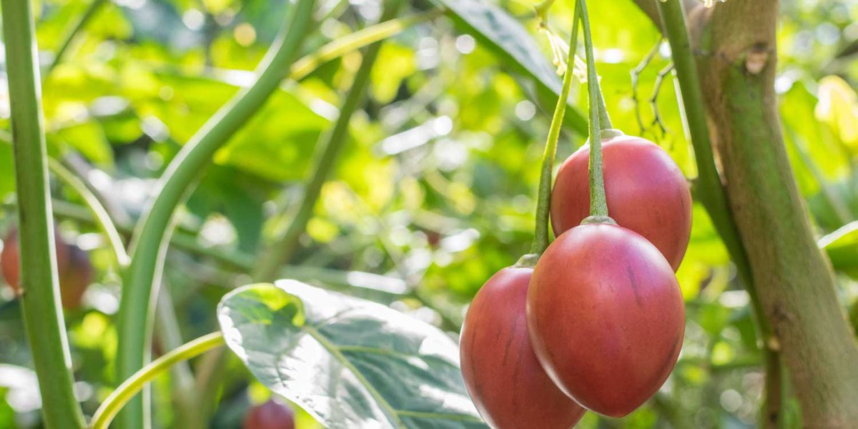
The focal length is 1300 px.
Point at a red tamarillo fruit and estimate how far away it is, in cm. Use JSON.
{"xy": [605, 317], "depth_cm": 41.7}
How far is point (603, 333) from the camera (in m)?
0.42
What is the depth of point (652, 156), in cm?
45.1
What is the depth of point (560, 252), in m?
0.42
